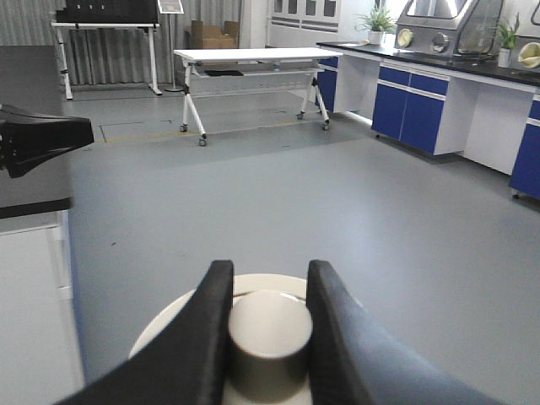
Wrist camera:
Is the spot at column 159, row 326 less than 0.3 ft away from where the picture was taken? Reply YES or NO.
NO

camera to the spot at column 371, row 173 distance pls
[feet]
10.2 ft

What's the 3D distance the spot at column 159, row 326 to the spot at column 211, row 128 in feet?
13.2 ft

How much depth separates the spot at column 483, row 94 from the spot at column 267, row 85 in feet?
2.4 ft

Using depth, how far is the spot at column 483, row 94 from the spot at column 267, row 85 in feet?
5.9 ft

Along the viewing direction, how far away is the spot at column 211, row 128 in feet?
13.4 ft

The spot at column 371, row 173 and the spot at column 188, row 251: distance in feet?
5.3 ft

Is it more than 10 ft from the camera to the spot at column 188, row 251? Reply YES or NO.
NO

